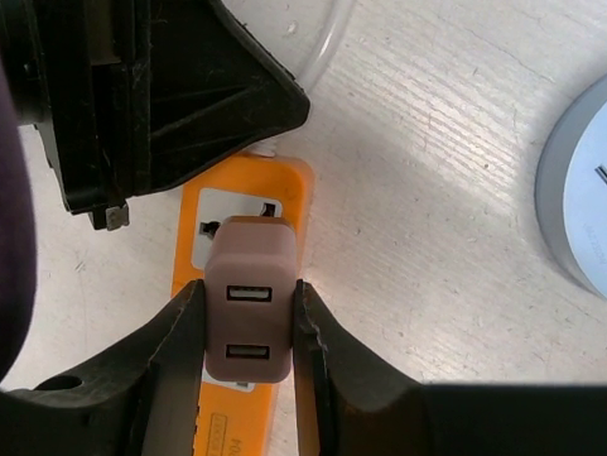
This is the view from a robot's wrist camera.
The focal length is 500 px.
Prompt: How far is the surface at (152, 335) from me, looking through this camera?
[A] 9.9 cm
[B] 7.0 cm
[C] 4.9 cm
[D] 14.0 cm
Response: A

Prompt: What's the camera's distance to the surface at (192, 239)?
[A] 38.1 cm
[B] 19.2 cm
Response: B

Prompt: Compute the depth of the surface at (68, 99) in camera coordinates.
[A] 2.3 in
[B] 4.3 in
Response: B

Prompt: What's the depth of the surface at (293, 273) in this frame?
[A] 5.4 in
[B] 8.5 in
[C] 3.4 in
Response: A

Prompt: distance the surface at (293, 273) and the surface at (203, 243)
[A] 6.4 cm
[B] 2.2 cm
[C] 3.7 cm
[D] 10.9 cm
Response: A

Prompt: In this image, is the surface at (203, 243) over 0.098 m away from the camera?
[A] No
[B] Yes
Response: B

